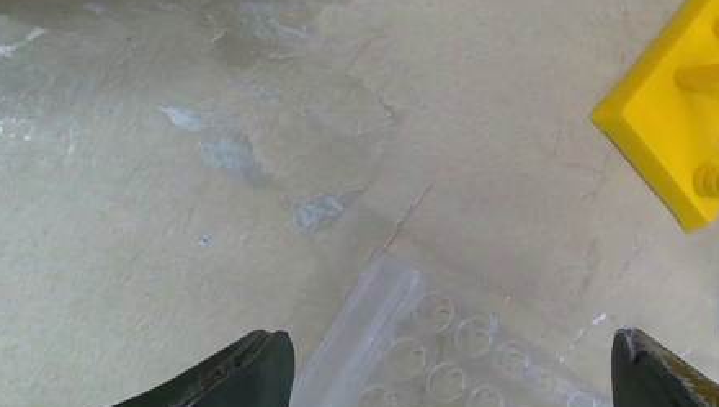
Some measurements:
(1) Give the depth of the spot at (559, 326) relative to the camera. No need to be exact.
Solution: 296 millimeters
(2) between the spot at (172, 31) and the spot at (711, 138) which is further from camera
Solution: the spot at (711, 138)
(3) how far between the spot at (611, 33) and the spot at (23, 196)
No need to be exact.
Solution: 231 millimeters
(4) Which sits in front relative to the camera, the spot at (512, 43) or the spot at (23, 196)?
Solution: the spot at (23, 196)
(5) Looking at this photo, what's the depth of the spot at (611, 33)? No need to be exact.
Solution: 295 millimeters
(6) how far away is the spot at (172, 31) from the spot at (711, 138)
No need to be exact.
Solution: 225 millimeters
